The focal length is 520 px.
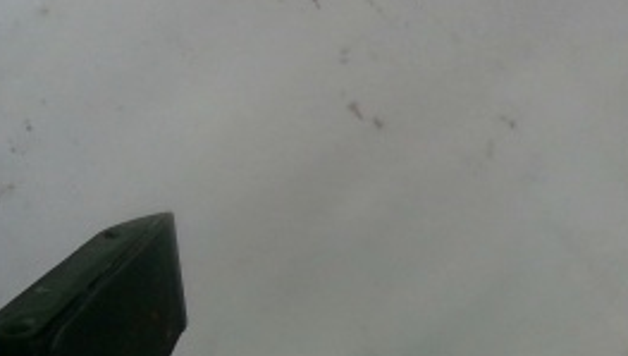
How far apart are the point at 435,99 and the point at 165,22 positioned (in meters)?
0.11

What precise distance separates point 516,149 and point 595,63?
0.05m

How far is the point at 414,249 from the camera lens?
23.0cm

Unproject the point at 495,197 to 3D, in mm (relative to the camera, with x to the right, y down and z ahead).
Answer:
(82, 8, 226)

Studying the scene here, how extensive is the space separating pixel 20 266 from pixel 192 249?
0.243ft

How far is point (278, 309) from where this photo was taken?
235 millimetres

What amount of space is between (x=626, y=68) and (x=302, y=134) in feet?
0.47

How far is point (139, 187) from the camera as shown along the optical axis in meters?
0.23

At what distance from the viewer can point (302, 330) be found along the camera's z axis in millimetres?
236

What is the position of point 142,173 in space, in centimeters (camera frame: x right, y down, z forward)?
(-7.2, -0.2, 22.8)

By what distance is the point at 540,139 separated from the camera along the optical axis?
221 millimetres

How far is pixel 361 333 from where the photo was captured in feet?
0.78

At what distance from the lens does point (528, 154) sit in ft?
0.73

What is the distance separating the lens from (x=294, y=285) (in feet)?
0.77

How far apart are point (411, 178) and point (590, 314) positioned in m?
0.11

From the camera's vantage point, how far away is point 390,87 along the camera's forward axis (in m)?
0.22

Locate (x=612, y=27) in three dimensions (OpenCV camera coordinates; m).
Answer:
(0.127, -0.064, 0.211)

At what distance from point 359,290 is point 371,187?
0.156ft
